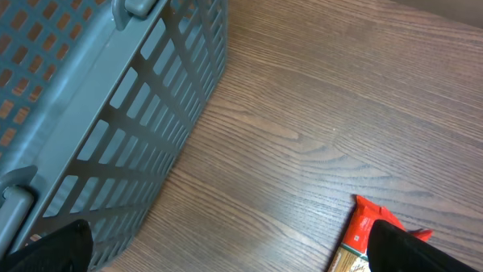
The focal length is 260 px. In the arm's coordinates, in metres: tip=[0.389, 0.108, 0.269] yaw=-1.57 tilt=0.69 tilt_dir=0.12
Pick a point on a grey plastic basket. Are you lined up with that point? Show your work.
Grey plastic basket: at (93, 81)
Where the gripper would land if lowered vertically: (243, 212)
Gap right in the picture ~ -0.068 m
Gap up in the picture ~ 0.070 m
Picture right, in the arm's axes = (cos(yaw), sin(yaw)) = (cos(-1.57), sin(-1.57)) = (0.001, -1.000)
Picture up, in the arm's axes = (-sin(yaw), cos(yaw)) = (1.000, 0.001)
Move = gap right * picture right + gap up * picture up = -0.068 * (0.001, -1.000) + 0.070 * (1.000, 0.001) = (0.070, 0.068) m
New position = tip + move = (0.389, 0.108) + (0.070, 0.068) = (0.459, 0.176) m
Distance to move = sqrt(0.070**2 + 0.068**2) = 0.098 m
Lined up (within 0.02 m)? 0.098 >= 0.02, so no
